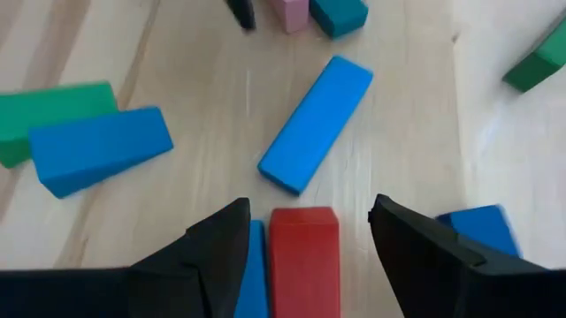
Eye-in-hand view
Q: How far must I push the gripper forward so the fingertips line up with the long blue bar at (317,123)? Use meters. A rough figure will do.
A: approximately 0.05 m
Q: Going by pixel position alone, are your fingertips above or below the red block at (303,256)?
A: above
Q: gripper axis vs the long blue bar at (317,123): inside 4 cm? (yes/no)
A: yes
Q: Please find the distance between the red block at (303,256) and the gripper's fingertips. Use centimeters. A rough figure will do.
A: approximately 2 cm
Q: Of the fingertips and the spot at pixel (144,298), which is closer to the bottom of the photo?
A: the spot at pixel (144,298)
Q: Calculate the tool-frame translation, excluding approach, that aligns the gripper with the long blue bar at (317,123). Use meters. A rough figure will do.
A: 0.01 m to the right, 0.02 m up
